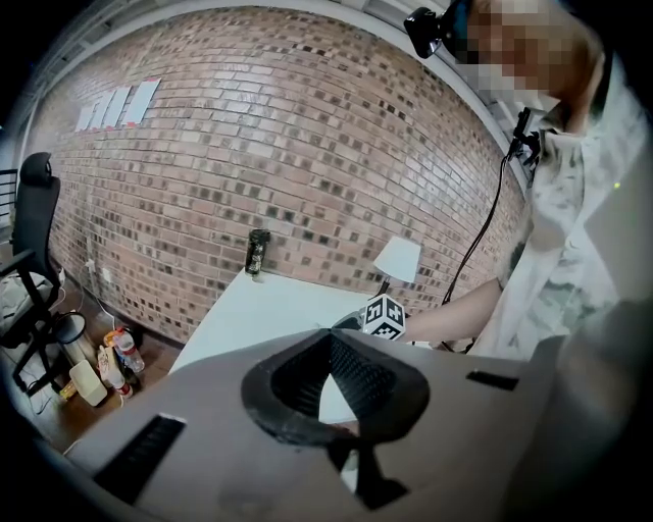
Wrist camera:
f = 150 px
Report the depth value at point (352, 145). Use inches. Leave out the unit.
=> 25.2
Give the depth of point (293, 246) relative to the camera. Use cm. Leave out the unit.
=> 73.2
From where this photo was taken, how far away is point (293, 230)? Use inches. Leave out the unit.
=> 28.0
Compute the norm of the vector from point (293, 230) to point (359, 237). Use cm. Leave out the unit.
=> 33.9
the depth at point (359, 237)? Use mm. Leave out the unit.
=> 788
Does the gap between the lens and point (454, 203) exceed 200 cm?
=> No
